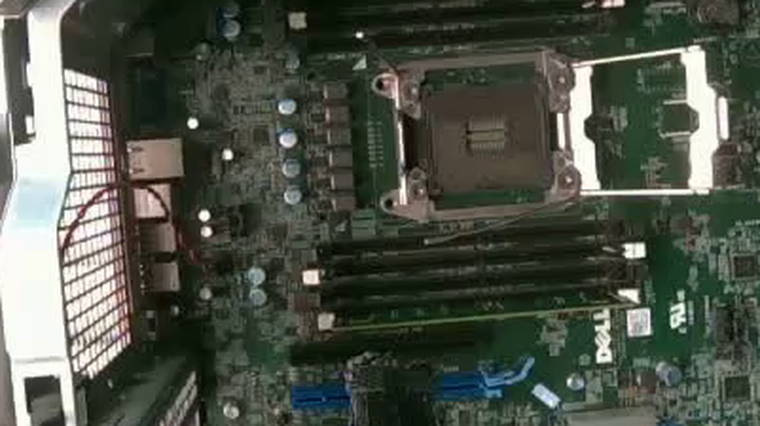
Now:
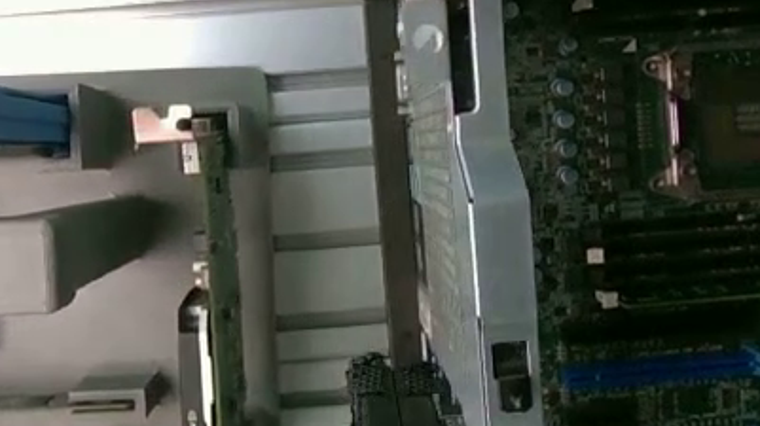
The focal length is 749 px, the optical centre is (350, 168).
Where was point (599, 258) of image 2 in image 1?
[315, 279]
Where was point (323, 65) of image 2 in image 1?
hidden
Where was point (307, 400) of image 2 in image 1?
hidden
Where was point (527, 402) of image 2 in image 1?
out of view
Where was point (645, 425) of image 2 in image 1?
out of view
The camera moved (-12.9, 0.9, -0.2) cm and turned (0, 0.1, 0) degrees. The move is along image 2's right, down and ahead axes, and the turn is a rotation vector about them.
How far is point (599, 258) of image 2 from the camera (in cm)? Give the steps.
Same point in image 1: (315, 279)
Lens distortion: small
With the camera's turn undone = (315, 279) rotated by (0, -0.1, 0) degrees = (314, 279)
Disparity in x = 314 − 599 = -285 px
Pixels from centre = 314 − 350 = -36 px
Depth = (focal length × move right − pixels from centre × move ahead) ÷ disparity = (749 × (-12.9) − (-36) × (-0.2)) ÷ (-285) = (-9662.1 − 7.2) ÷ (-285) = -9669.3 ÷ (-285) = 33.9 cm
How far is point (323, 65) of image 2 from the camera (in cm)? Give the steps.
Same point in image 1: hidden, so can't triangulate
Estimated depth ≈ 36.8 cm
